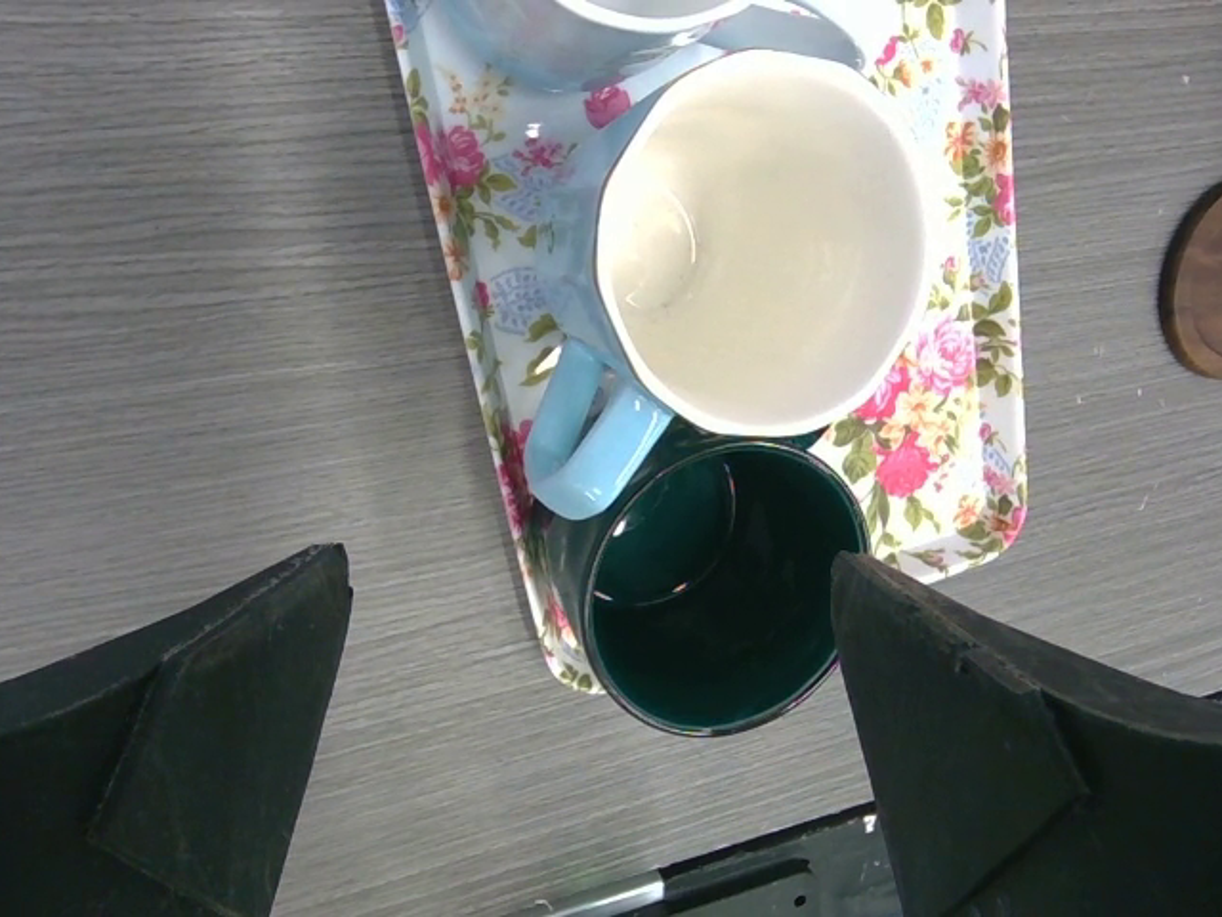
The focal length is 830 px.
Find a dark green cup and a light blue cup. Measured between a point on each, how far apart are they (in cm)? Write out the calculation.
Dark green cup: at (694, 572), depth ≈ 31.5 cm
Light blue cup: at (734, 277), depth ≈ 25.5 cm
Offset in the image plane ≈ 9.9 cm
Depth offset = 31.5 − 25.5 = 6.0 cm
Distance = √(offset in the image plane² + depth offset²) = √(9.9² + 6.0²) = 11.6 cm
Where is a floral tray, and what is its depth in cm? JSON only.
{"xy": [925, 449], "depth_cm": 34.2}
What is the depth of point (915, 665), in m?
0.109
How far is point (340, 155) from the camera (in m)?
0.257
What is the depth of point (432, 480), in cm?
28.9
